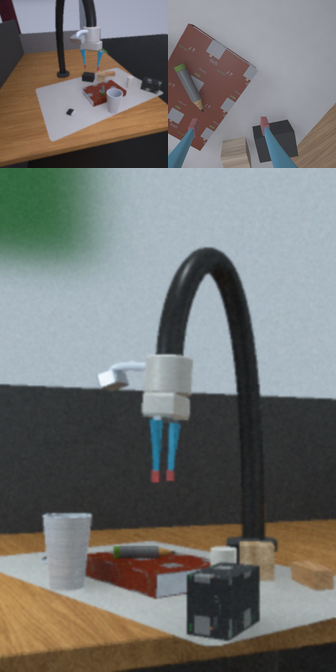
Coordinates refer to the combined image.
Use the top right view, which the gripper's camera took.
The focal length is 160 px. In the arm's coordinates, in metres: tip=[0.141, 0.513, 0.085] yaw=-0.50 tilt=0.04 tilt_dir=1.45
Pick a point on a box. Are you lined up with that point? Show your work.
Box: at (281, 136)
Where the gripper would land: (233, 89)
Offset right in the image ≈ 0.084 m
Offset up in the image ≈ -0.086 m
Image right, in the arm's axes = (cos(yaw), sin(yaw)) = (cos(-0.50), sin(-0.50)) = (0.878, -0.479)
Image up, in the arm's axes = (-sin(yaw), cos(yaw)) = (0.479, 0.878)
Move = offset right * image right + offset up * image up = 0.084 * (0.878, -0.479) + (-0.086) * (0.479, 0.878) = (0.033, -0.116) m
Goal = tip + move = (0.141, 0.513) + (0.033, -0.116) = (0.174, 0.397) m
Distance to move = sqrt(0.033^2 + (-0.116)^2) = 0.121 m
Lined up (within 0.02 m)? 0.121 >= 0.02, so no
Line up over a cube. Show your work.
Cube: at (236, 153)
Where the gripper would land: (233, 89)
Offset right in the image ≈ 0.002 m
Offset up in the image ≈ -0.120 m
Image right, in the arm's axes = (cos(yaw), sin(yaw)) = (cos(-0.50), sin(-0.50)) = (0.878, -0.479)
Image up, in the arm's axes = (-sin(yaw), cos(yaw)) = (0.479, 0.878)
Move = offset right * image right + offset up * image up = 0.002 * (0.878, -0.479) + (-0.120) * (0.479, 0.878) = (-0.056, -0.106) m
Goal = tip + move = (0.141, 0.513) + (-0.056, -0.106) = (0.085, 0.407) m
Distance to move = sqrt((-0.056)^2 + (-0.106)^2) = 0.120 m
Already lined up (within 0.02 m)? 0.120 >= 0.02, so no
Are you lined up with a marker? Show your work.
Marker: at (189, 85)
Where the gripper would land: (233, 89)
Offset right in the image ≈ -0.070 m
Offset up in the image ≈ 0.013 m
Image right, in the arm's axes = (cos(yaw), sin(yaw)) = (cos(-0.50), sin(-0.50)) = (0.878, -0.479)
Image up, in the arm's axes = (-sin(yaw), cos(yaw)) = (0.479, 0.878)
Move = offset right * image right + offset up * image up = -0.070 * (0.878, -0.479) + 0.013 * (0.479, 0.878) = (-0.055, 0.045) m
Goal = tip + move = (0.141, 0.513) + (-0.055, 0.045) = (0.086, 0.558) m
Distance to move = sqrt((-0.055)^2 + 0.045^2) = 0.071 m
Lined up (within 0.02 m)? 0.071 >= 0.02, so no
